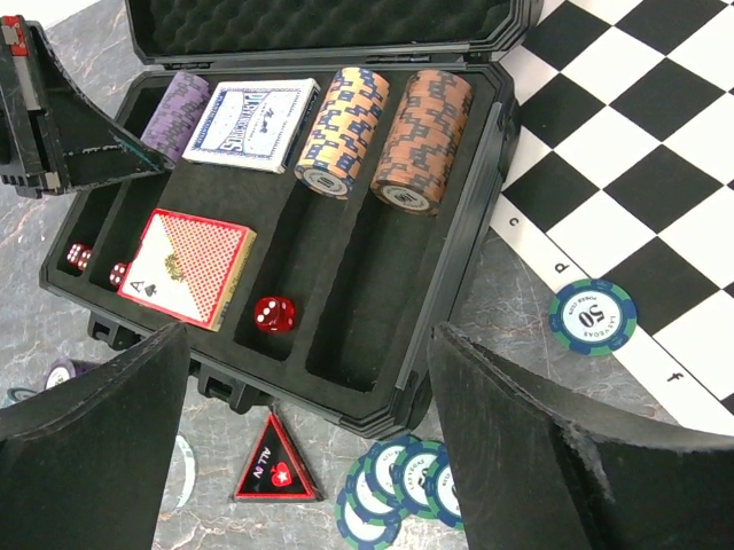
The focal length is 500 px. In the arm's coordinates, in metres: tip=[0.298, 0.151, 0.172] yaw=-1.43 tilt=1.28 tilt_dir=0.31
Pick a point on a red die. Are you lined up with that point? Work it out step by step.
Red die: at (276, 308)
Where the gripper would land if lowered straight down: (418, 375)
Error right in the image ≈ -0.082 m
Error up in the image ≈ 0.045 m
Image right, in the arm's axes = (cos(yaw), sin(yaw)) = (cos(-1.43), sin(-1.43)) = (0.140, -0.990)
Image up, in the arm's axes = (-sin(yaw), cos(yaw)) = (0.990, 0.140)
Move = error right * image right + error up * image up = -0.082 * (0.140, -0.990) + 0.045 * (0.990, 0.140) = (0.033, 0.087) m
New position = tip + move = (0.298, 0.151) + (0.033, 0.087) = (0.331, 0.238) m
Distance to move = sqrt(0.033^2 + 0.087^2) = 0.093 m
Lined up (within 0.02 m)? 0.093 >= 0.02, so no
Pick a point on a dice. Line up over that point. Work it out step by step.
Dice: at (117, 274)
Where the gripper would land if lowered straight down: (418, 375)
Error right in the image ≈ -0.222 m
Error up in the image ≈ 0.091 m
Image right, in the arm's axes = (cos(yaw), sin(yaw)) = (cos(-1.43), sin(-1.43)) = (0.140, -0.990)
Image up, in the arm's axes = (-sin(yaw), cos(yaw)) = (0.990, 0.140)
Move = error right * image right + error up * image up = -0.222 * (0.140, -0.990) + 0.091 * (0.990, 0.140) = (0.059, 0.233) m
New position = tip + move = (0.298, 0.151) + (0.059, 0.233) = (0.357, 0.384) m
Distance to move = sqrt(0.059^2 + 0.233^2) = 0.240 m
Lined up before the move (within 0.02 m)? 0.240 >= 0.02, so no
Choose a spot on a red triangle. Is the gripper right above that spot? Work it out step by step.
Red triangle: at (276, 480)
Where the gripper would land if lowered straight down: (418, 375)
Error right in the image ≈ -0.116 m
Error up in the image ≈ -0.050 m
Image right, in the arm's axes = (cos(yaw), sin(yaw)) = (cos(-1.43), sin(-1.43)) = (0.140, -0.990)
Image up, in the arm's axes = (-sin(yaw), cos(yaw)) = (0.990, 0.140)
Move = error right * image right + error up * image up = -0.116 * (0.140, -0.990) + (-0.050) * (0.990, 0.140) = (-0.066, 0.108) m
New position = tip + move = (0.298, 0.151) + (-0.066, 0.108) = (0.232, 0.259) m
Distance to move = sqrt((-0.066)^2 + 0.108^2) = 0.127 m
Lined up (within 0.02 m)? 0.127 >= 0.02, so no
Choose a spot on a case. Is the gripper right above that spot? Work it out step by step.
Case: at (367, 262)
Where the gripper would land if lowered straight down: (418, 375)
Error right in the image ≈ -0.032 m
Error up in the image ≈ 0.069 m
Image right, in the arm's axes = (cos(yaw), sin(yaw)) = (cos(-1.43), sin(-1.43)) = (0.140, -0.990)
Image up, in the arm's axes = (-sin(yaw), cos(yaw)) = (0.990, 0.140)
Move = error right * image right + error up * image up = -0.032 * (0.140, -0.990) + 0.069 * (0.990, 0.140) = (0.064, 0.041) m
New position = tip + move = (0.298, 0.151) + (0.064, 0.041) = (0.362, 0.192) m
Distance to move = sqrt(0.064^2 + 0.041^2) = 0.076 m
Lined up (within 0.02 m)? 0.076 >= 0.02, so no
